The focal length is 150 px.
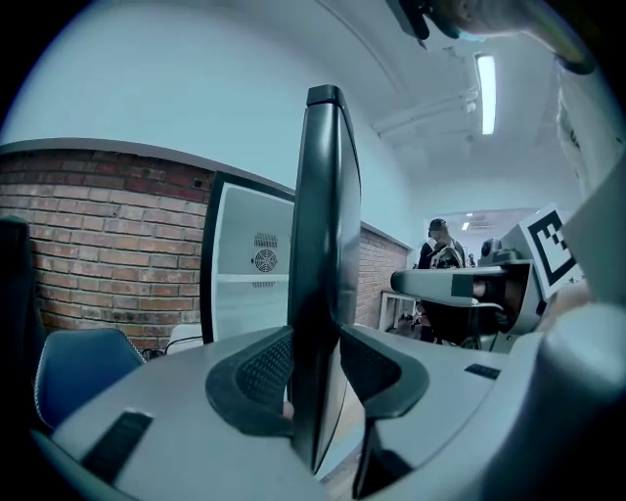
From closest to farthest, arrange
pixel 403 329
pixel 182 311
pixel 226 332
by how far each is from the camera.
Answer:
pixel 226 332, pixel 182 311, pixel 403 329

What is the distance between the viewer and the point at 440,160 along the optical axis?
203.9 centimetres

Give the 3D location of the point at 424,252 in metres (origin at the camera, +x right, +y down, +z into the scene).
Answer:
(0.990, 0.004, 1.154)

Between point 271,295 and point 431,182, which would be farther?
point 431,182

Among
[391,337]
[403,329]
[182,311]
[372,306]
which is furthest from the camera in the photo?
[403,329]

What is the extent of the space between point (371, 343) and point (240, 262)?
0.47 meters

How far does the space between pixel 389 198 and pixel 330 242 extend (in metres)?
1.95

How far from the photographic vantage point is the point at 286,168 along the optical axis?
0.70m

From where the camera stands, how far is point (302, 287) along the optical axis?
0.327 ft

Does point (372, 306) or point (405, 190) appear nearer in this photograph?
point (372, 306)

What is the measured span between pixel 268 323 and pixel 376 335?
54.6 centimetres

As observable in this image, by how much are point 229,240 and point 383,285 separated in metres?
1.92

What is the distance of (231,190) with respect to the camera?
0.890 feet

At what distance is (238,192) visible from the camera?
0.931ft

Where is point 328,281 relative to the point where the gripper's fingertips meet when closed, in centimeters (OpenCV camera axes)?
(0.1, -3.4, -1.0)

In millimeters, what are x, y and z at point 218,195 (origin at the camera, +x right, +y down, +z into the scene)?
(-190, -113, 251)

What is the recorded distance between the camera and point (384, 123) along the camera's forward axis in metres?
1.40

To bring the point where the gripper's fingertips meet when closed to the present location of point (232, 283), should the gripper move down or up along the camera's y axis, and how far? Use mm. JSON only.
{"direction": "down", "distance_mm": 47}

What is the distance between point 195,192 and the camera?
52.4cm

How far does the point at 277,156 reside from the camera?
2.173 ft

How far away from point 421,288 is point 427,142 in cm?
298.6

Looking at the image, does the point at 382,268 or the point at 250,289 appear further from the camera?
the point at 382,268

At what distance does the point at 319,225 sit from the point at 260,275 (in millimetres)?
461

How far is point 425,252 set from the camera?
1142mm

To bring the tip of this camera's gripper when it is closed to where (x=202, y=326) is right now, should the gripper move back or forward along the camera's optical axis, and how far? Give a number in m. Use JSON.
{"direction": "forward", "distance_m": 0.116}

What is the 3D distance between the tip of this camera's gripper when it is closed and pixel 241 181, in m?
0.31

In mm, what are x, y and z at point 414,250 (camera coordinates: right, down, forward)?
(1919, -49, 2552)
